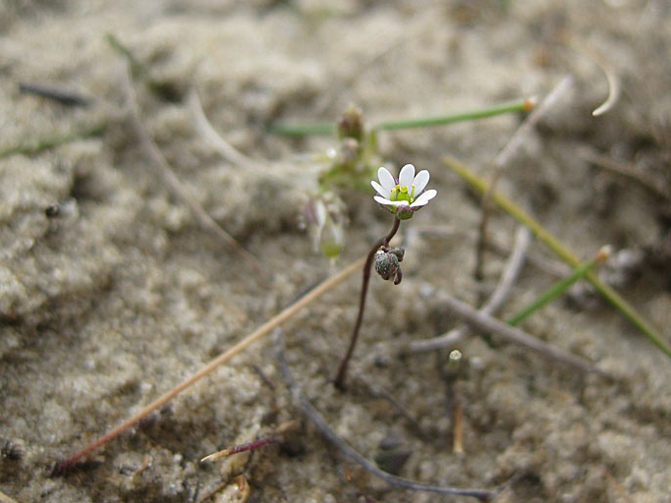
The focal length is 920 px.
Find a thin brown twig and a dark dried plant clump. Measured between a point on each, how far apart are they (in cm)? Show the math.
Thin brown twig: at (209, 367), depth ≈ 7.4 cm
Dark dried plant clump: at (668, 202), depth ≈ 8.8 cm
Offset in the image plane ≈ 4.3 cm
Depth offset = 8.8 - 7.4 = 1.4 cm
Straight-line distance = sqrt(offset in the image plane^2 + depth offset^2) = sqrt(4.3^2 + 1.4^2) = 4.5 cm
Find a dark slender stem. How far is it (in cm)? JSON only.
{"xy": [355, 453], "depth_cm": 7.4}
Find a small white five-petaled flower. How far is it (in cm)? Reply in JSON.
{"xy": [403, 191], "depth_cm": 6.9}
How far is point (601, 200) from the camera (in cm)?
9.2
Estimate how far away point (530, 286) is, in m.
0.09
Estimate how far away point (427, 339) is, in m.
0.08
